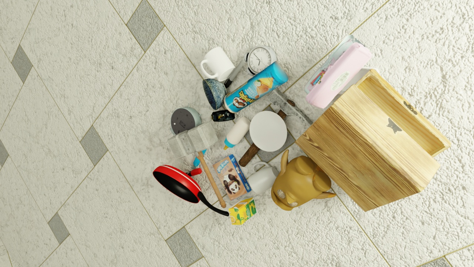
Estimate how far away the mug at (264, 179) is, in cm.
116.5
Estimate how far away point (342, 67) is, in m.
0.888
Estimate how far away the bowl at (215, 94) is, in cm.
118.7
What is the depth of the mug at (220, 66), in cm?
114.9
